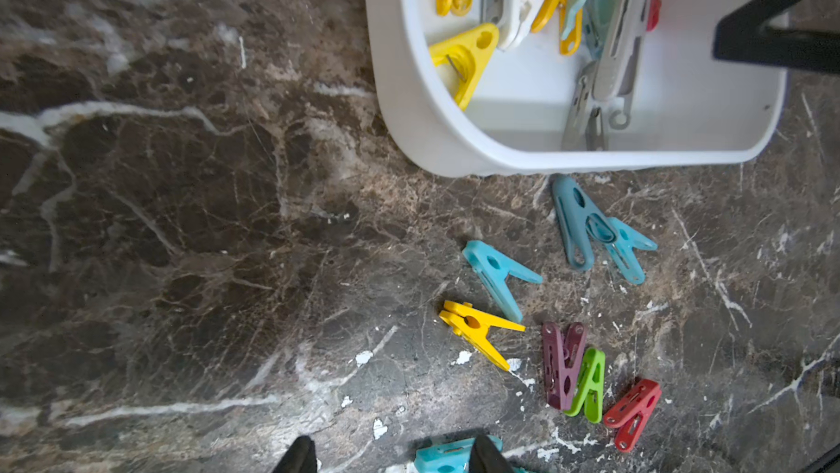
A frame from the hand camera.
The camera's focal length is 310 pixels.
**In the horizontal range covered by the coral clothespin at (628, 416) and the teal clothespin at (492, 265), is the coral clothespin at (628, 416) at the right or left end?**
right

**Filling the blank in 'the teal clothespin at (492, 265) is to the ___ of the coral clothespin at (628, 416)', which word makes it false, left or right?**
right

**If you cut the picture in two and binned the half without the part of the white rounded plastic storage box at (705, 112), which half, left or right, did you bin?**
left

**Would the NumPy slice img[:, img.shape[1] // 2:] include the part of the white rounded plastic storage box at (705, 112)?**
yes

